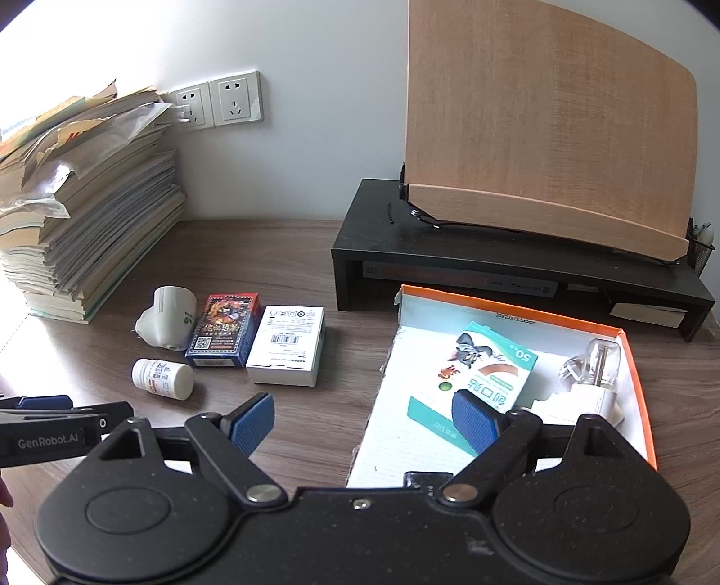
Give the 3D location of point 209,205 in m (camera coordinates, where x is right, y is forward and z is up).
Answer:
(-0.272, 0.532, 0.195)

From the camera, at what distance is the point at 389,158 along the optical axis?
438mm

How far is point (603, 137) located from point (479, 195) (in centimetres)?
17.2

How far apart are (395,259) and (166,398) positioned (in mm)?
251

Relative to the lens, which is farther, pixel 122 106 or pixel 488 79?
pixel 122 106

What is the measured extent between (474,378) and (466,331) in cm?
5.0

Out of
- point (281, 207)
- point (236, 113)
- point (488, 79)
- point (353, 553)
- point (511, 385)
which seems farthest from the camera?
point (281, 207)

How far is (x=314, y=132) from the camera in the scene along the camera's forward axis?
429 mm

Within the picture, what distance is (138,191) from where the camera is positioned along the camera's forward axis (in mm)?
405

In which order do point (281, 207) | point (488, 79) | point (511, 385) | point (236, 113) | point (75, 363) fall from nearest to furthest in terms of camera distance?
point (511, 385) → point (488, 79) → point (75, 363) → point (236, 113) → point (281, 207)

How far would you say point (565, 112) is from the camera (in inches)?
10.06

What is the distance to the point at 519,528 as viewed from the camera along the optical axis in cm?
4.3

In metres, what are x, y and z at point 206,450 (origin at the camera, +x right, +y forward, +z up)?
(-0.037, 0.069, -0.032)

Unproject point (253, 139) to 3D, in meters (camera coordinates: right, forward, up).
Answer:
(-0.167, 0.446, 0.269)

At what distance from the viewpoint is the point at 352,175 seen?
0.465m

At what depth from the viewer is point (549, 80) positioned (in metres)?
0.243

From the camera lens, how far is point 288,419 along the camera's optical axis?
0.850 feet

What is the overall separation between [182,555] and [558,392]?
0.305 meters

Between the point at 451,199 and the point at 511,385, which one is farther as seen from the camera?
the point at 451,199

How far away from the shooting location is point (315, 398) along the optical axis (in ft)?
0.898

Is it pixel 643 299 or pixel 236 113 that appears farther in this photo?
pixel 236 113

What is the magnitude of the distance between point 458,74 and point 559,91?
0.362ft

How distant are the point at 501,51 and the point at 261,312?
0.383m
